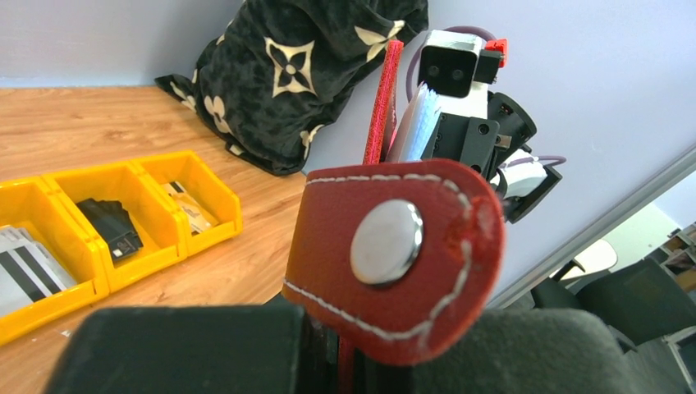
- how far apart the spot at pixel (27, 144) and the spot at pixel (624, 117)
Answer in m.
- 1.075 m
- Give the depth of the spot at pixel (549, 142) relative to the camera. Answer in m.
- 0.757 m
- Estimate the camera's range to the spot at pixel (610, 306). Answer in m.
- 2.231 m
